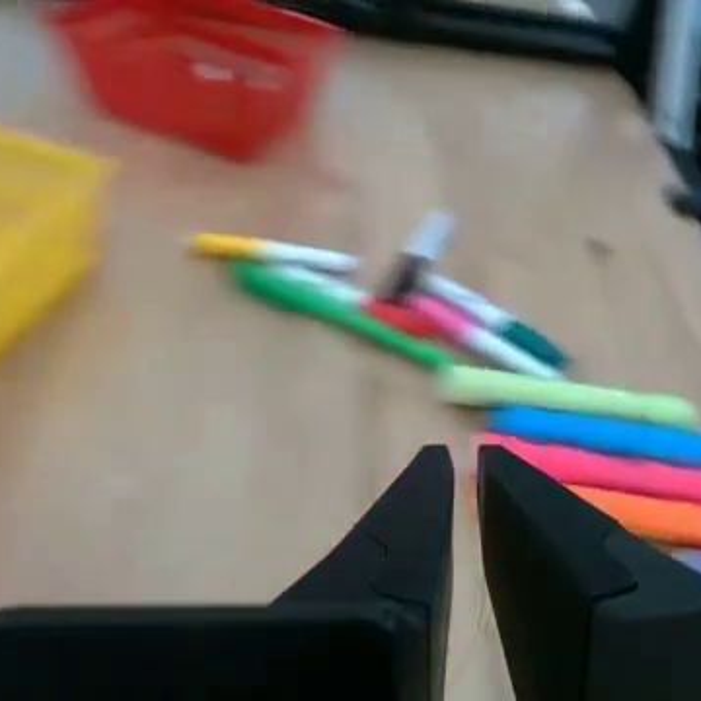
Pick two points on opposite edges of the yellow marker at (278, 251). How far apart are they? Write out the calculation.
Actual span ≈ 9.2 cm
Edges: (192, 240), (358, 263)
Span in the image = √((358 − 192)² + (263 − 240)²) = 168 px
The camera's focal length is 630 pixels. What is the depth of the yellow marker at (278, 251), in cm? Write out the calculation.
Depth = focal length × actual span / span in the image = 630 × 9.2 / 168 = 34.5 cm
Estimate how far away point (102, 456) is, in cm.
26.2
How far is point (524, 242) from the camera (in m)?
0.402
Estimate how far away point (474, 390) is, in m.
0.299
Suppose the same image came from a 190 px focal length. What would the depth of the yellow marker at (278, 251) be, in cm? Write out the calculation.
Depth = focal length × actual span / span in the image = 190 × 9.2 / 168 = 10.4 cm
